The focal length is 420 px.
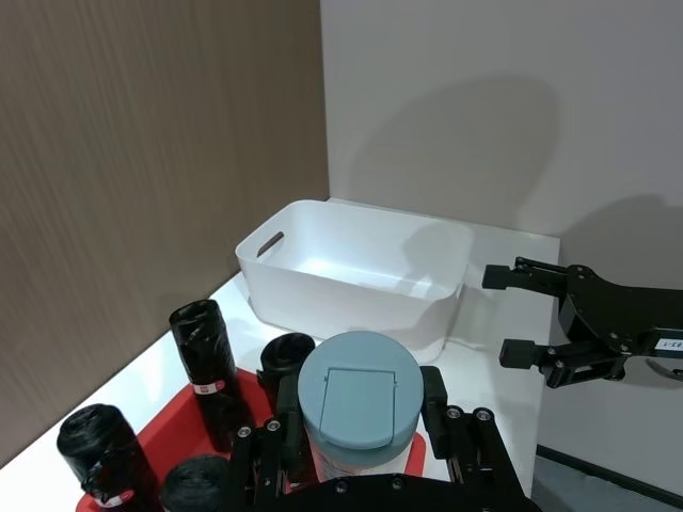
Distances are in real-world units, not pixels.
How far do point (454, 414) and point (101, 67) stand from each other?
1.582 ft

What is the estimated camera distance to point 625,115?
2.105 ft

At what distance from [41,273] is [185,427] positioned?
8.54 inches

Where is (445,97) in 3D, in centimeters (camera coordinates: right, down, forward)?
(18.3, -27.4, 75.3)

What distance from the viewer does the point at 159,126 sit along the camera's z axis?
521mm

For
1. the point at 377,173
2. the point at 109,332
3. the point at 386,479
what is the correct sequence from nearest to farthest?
the point at 386,479 → the point at 109,332 → the point at 377,173

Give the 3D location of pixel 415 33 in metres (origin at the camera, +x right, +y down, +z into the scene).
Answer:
(0.125, -0.375, 0.724)

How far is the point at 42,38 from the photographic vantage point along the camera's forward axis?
0.39 meters

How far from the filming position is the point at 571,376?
24.5 centimetres

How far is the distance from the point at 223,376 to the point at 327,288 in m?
0.16

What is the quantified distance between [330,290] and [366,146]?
1.476 ft

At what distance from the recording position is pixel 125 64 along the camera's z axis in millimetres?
463

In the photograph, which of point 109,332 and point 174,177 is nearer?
point 109,332

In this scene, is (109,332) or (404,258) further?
(404,258)

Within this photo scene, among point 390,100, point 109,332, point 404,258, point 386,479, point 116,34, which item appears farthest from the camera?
point 390,100

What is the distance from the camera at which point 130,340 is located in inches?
21.70

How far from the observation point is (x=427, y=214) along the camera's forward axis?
34.69 inches

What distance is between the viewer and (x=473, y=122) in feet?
2.46

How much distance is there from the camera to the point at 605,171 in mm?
689

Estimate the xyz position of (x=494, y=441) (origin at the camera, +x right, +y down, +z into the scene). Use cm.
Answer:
(5.5, 7.0, 15.2)

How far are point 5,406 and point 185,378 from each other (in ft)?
0.59

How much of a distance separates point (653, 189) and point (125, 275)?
79.5 cm

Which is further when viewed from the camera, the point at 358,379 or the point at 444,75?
the point at 444,75
